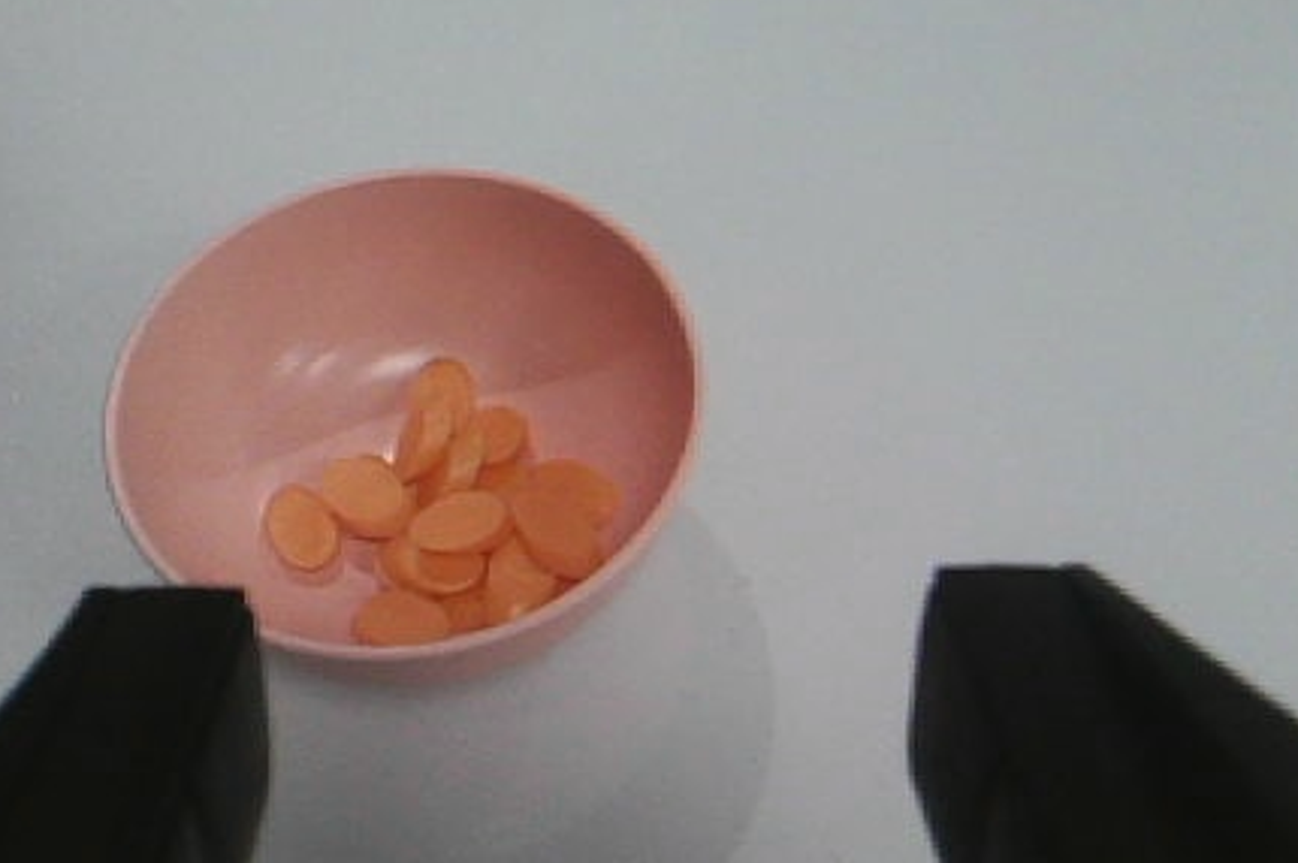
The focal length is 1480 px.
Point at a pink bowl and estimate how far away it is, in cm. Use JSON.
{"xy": [273, 357], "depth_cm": 37.9}
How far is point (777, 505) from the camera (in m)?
0.38
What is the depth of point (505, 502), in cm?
36.0
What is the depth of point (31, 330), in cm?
42.4
